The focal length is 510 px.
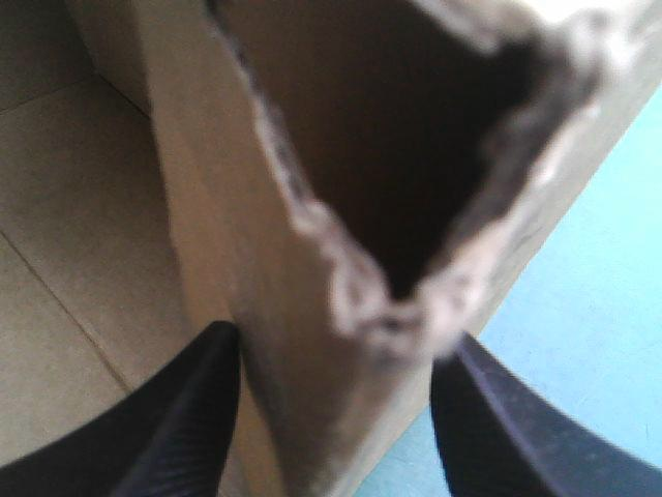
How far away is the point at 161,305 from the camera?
0.24 meters

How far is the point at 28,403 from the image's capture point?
0.665 ft

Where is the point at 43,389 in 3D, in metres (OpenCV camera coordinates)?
(-0.115, 0.067, 0.208)

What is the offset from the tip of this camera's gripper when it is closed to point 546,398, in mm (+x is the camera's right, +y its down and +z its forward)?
(93, 43, 101)

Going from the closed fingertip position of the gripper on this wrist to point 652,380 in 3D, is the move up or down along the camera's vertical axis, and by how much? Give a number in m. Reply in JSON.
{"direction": "down", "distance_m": 0.038}

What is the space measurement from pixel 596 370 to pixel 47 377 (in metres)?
0.24

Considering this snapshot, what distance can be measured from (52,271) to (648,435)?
27.4 cm

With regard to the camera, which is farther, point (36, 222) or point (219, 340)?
point (36, 222)

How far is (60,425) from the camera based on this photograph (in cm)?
20.2

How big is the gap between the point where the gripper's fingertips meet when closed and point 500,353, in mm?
137

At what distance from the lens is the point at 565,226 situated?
0.915 feet

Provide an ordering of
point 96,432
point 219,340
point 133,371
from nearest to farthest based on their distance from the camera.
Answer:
point 96,432 < point 219,340 < point 133,371

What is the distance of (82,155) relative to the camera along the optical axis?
28.4 centimetres

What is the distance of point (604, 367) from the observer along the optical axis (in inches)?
9.20

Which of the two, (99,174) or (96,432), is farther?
(99,174)

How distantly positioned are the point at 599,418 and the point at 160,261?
0.686 ft

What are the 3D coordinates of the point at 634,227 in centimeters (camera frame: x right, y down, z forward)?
(16.7, 0.2, 28.2)

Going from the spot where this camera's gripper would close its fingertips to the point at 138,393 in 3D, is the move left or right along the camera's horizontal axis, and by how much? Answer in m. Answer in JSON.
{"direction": "left", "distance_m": 0.033}

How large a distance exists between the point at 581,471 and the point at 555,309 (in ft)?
0.65

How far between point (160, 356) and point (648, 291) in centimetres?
23.7

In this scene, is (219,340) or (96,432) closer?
(96,432)

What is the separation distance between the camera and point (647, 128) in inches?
13.01

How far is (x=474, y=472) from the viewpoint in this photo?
3.61 inches

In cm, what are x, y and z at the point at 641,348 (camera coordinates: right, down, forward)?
(14.5, 5.8, 24.1)

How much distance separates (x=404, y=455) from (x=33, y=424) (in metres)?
0.14

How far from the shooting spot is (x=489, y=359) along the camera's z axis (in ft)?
0.33

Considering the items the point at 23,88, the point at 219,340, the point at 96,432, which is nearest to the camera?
the point at 96,432
